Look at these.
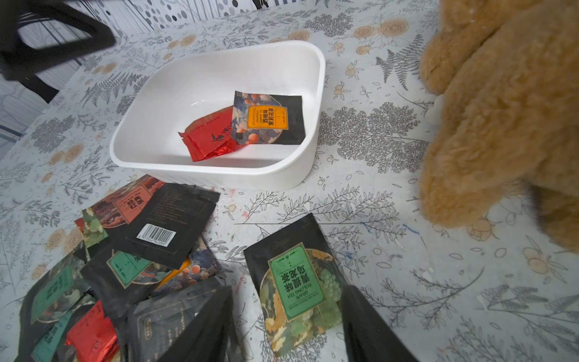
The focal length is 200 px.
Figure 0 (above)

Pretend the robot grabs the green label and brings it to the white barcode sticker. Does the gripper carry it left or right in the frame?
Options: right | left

left

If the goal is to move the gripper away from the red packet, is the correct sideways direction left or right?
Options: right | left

right

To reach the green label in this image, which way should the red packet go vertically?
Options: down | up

down

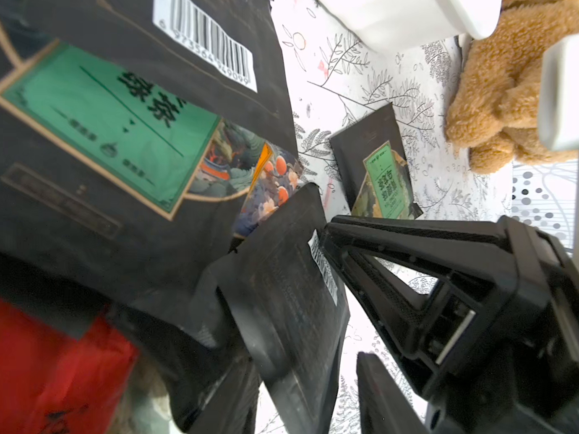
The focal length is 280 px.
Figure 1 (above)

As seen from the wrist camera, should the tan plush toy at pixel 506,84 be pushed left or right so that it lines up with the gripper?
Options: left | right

left

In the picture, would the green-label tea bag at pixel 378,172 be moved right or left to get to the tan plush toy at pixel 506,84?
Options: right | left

right

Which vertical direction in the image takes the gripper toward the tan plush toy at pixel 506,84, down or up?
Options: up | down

up

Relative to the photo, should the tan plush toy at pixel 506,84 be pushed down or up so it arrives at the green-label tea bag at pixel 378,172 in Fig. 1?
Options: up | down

down

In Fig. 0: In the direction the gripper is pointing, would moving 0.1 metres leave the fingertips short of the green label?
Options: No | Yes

No

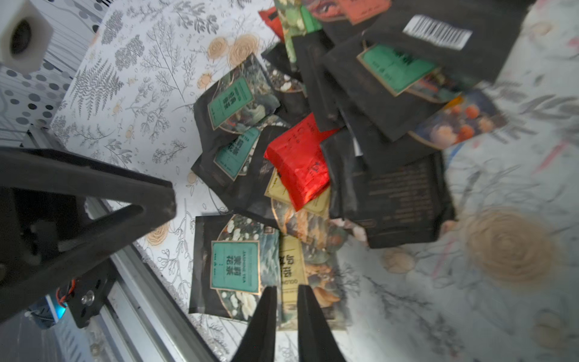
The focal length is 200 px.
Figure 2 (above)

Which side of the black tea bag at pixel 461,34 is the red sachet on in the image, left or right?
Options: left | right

left

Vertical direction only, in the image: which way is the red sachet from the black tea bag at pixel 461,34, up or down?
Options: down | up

down

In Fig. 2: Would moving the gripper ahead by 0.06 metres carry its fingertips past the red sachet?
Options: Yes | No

No

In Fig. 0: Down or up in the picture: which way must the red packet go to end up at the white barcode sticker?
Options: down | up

down

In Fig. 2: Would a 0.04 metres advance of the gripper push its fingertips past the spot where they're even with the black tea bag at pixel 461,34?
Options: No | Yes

No

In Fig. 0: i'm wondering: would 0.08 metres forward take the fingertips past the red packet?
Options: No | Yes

No

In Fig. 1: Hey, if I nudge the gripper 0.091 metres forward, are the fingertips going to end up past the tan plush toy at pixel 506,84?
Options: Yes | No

No

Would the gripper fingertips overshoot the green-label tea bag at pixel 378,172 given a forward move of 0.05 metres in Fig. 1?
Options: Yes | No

No

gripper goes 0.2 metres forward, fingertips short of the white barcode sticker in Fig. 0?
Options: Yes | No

No

